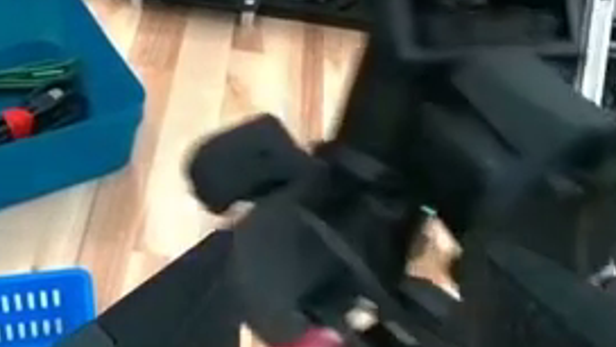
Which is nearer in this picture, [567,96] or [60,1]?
[567,96]

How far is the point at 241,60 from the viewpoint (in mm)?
665

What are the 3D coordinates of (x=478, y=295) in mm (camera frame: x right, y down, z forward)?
(23, 16, 101)

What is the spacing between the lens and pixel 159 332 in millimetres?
73

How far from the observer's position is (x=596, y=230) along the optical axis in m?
0.244

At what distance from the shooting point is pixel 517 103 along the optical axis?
234mm

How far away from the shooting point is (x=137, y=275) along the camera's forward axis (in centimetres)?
49.5

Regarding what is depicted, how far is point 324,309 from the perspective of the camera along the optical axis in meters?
0.290

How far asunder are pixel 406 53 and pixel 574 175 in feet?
0.226

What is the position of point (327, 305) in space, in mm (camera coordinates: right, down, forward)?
(7, 51, 292)

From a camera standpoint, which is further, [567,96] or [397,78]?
[397,78]

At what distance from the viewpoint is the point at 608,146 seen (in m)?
0.226

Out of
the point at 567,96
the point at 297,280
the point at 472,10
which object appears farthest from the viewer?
the point at 297,280

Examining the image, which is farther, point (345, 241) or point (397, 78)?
point (345, 241)

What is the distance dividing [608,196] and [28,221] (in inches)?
15.56

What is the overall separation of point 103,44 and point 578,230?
16.26 inches

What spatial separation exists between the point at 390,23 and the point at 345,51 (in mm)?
451

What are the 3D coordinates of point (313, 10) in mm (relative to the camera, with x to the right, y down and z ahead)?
(6, -161, 716)

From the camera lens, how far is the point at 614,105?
80.1 centimetres

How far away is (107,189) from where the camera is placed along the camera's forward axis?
53.9cm

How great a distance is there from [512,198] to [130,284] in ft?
1.066

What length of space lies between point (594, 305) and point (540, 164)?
14.9 centimetres

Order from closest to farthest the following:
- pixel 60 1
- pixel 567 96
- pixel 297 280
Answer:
pixel 567 96 < pixel 297 280 < pixel 60 1
